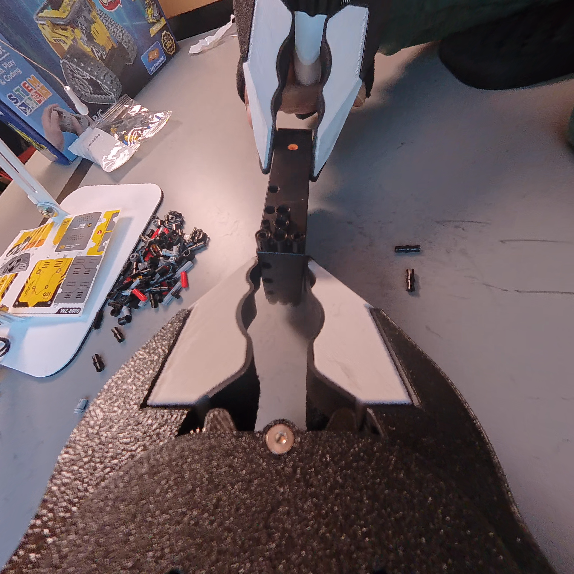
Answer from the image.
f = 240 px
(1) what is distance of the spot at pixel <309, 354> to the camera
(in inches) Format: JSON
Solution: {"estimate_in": 3.1}
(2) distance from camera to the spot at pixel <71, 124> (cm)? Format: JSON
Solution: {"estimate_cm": 36.4}
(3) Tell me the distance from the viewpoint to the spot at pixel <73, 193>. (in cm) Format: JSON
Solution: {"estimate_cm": 33.0}
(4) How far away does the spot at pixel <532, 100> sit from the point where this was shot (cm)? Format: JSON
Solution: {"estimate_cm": 20.8}
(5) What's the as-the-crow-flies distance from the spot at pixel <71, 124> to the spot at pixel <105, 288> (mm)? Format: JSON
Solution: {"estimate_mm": 316}
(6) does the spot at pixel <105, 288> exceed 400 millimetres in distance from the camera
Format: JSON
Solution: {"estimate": false}
